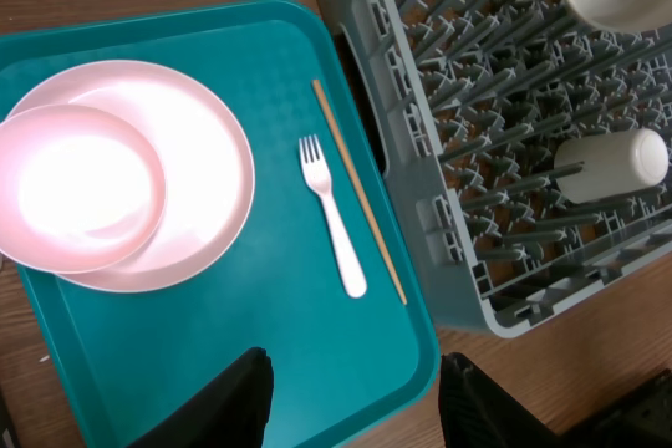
Compared with the plate at column 191, row 128, which side is the bowl at column 66, row 179 on in the image, left or right?
Answer:
Left.
With a forward move of 500 mm, do the fingertips end up short of where they'd be level with the chopstick at column 315, row 82?
Answer:
No.
which way to slide the chopstick at column 315, row 82 so it lines up with the gripper, left or right in the photo?
Answer:
Right.
To line up with the fork at column 312, row 159, does the gripper go right or left?
Answer:
Left.
In this photo, with respect to the fork at column 312, row 159, does the teal tray at column 141, row 347 appear left or right?
Answer:
Left.
Image question: is the bowl at column 66, row 179 up or down from the chopstick at column 315, row 82?
Answer:
Down.
If the gripper were moved 500 mm forward, would its fingertips stop short of the plate at column 191, row 128?
Answer:
No.
